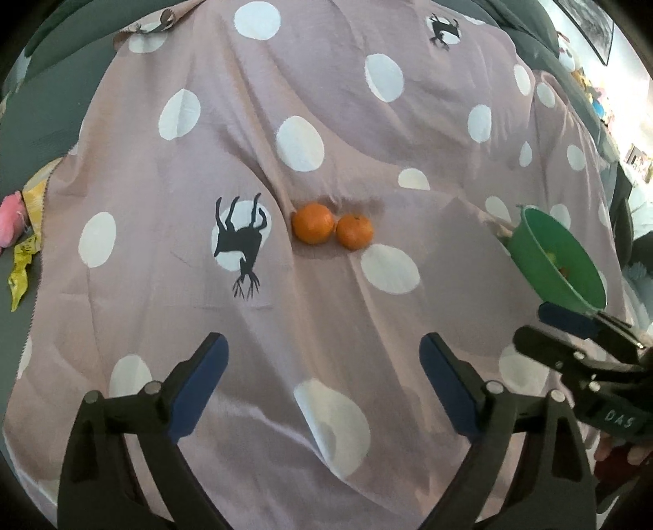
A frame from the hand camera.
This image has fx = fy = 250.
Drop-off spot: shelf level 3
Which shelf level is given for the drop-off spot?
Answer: The drop-off spot is on shelf level 3.
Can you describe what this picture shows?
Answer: Two small orange citrus fruits and a green bowl sit on a pinkish polka-dot cloth with deer figures, with dark gripper jaws reaching in from the bottom and right.
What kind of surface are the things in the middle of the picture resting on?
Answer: A pinkish cloth with white dots
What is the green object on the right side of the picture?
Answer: A green bowl
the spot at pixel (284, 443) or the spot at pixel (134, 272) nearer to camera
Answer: That would be the spot at pixel (284, 443).
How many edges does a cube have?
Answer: A cube has 12 edges.
